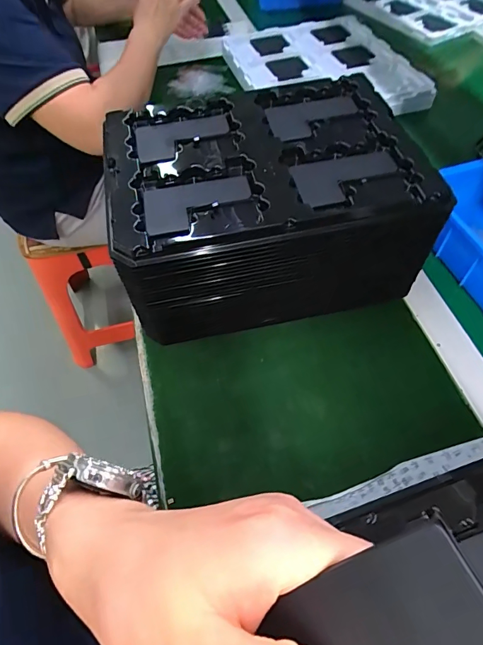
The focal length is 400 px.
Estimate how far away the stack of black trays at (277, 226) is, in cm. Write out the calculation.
Edges: (108, 247), (452, 192)
Physical size ~ 38.1 cm
Apparent size = sqrt((452 - 108)**2 + (247 - 192)**2) = 348 px
Depth = focal length * physical size / apparent size = 400 * 38.1 / 348 = 43.8 cm
